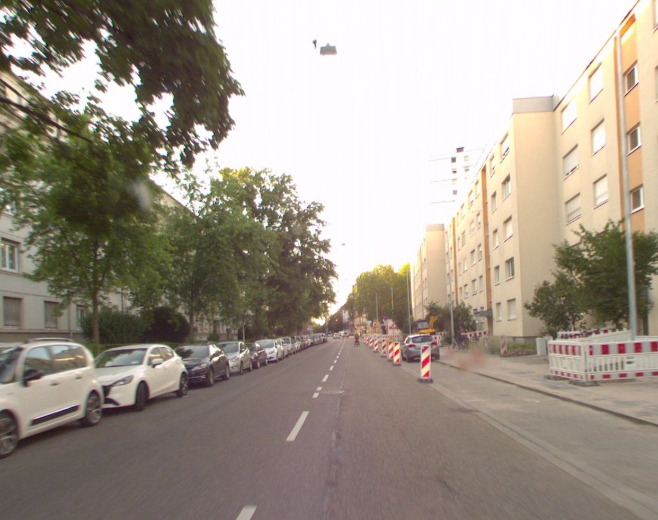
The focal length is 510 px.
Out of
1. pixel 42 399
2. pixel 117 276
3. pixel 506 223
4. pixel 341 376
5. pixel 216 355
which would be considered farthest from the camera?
pixel 506 223

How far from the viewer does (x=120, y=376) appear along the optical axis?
434 inches

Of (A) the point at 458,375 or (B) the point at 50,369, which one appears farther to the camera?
(A) the point at 458,375

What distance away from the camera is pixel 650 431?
23.0 ft

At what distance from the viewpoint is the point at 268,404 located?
11327 millimetres

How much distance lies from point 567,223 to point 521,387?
852 inches

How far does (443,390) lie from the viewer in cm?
1346

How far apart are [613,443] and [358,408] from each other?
16.5 feet

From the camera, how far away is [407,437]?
734cm

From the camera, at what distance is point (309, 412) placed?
997 cm

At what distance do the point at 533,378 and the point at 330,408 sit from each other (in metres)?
7.15

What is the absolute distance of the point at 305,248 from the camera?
5509 cm

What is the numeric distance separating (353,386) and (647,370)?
7.66 meters

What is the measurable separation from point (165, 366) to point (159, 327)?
78.9 ft

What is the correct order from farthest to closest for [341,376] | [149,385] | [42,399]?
1. [341,376]
2. [149,385]
3. [42,399]

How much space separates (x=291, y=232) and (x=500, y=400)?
43627 millimetres

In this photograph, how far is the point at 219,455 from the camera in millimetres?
6384

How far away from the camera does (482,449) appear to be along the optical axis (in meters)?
6.45

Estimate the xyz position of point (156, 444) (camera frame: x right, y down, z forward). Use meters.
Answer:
(-2.45, 2.59, 7.10)

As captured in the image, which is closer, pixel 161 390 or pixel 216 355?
pixel 161 390

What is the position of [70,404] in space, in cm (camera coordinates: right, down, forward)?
(-437, 243, 860)

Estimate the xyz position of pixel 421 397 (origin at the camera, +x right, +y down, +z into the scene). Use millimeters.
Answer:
(2253, 3278, 11987)

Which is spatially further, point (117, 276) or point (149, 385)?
point (117, 276)
